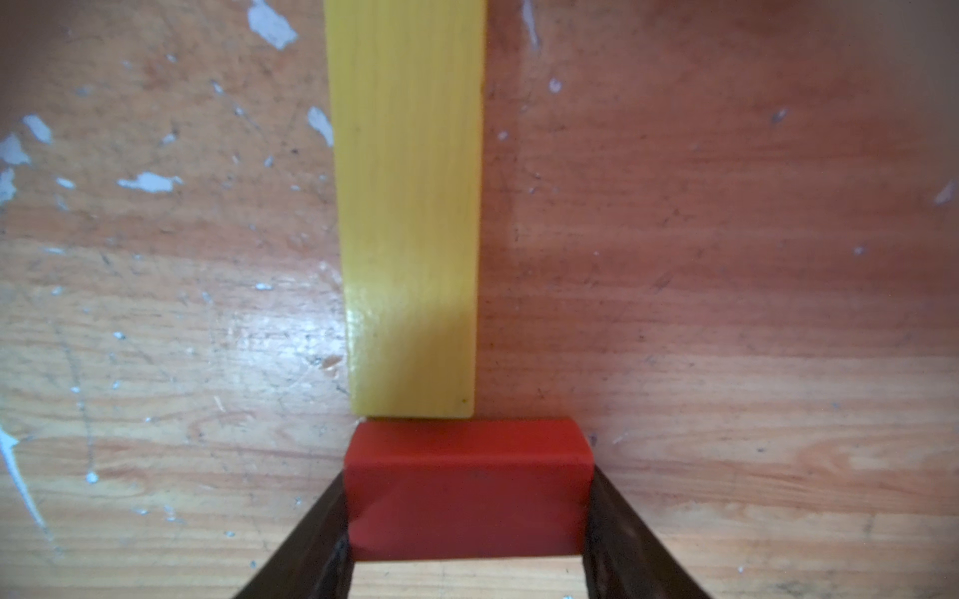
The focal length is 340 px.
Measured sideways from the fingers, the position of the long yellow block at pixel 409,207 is 13 millimeters to the left.
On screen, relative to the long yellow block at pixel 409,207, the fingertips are lower.
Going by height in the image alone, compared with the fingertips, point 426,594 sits lower.
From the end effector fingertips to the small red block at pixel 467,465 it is 22 millimeters.
